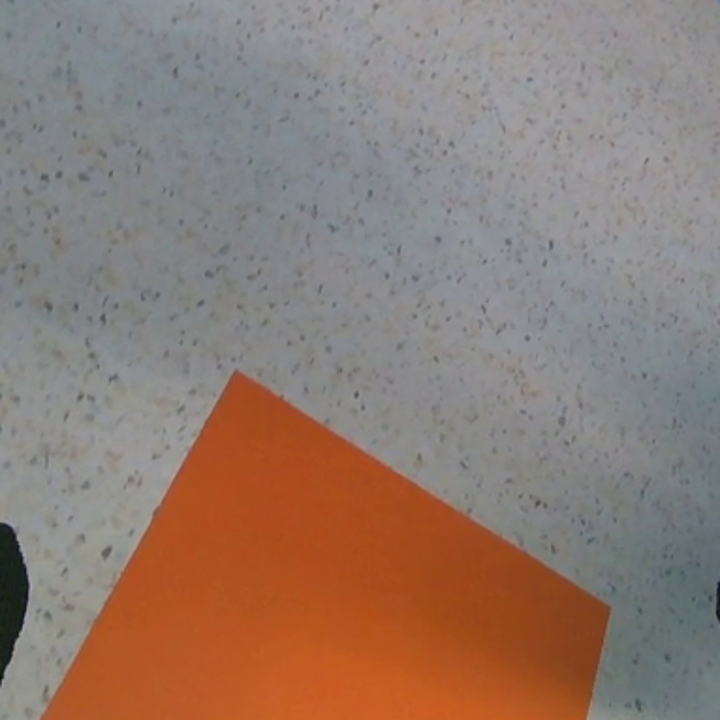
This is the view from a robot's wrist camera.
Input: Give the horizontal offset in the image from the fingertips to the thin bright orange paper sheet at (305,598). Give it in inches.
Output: Measured sideways from the fingers, the position of the thin bright orange paper sheet at (305,598) is 0.9 in to the left.
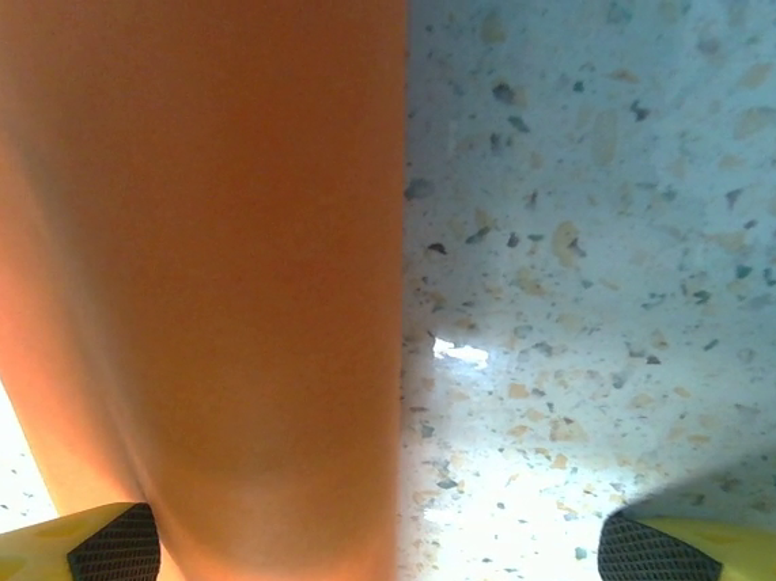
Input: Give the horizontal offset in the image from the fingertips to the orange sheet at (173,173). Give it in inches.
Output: Measured sideways from the fingers, the position of the orange sheet at (173,173) is 1.1 in to the left.
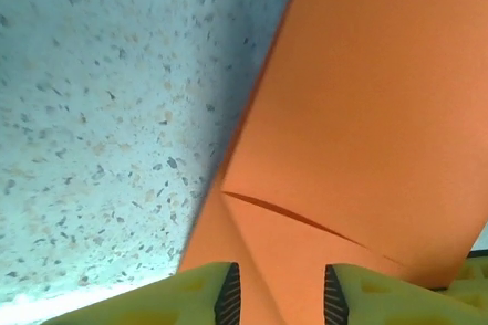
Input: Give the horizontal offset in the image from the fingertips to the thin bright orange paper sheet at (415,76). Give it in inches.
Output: Measured sideways from the fingers, the position of the thin bright orange paper sheet at (415,76) is 1.7 in to the right.
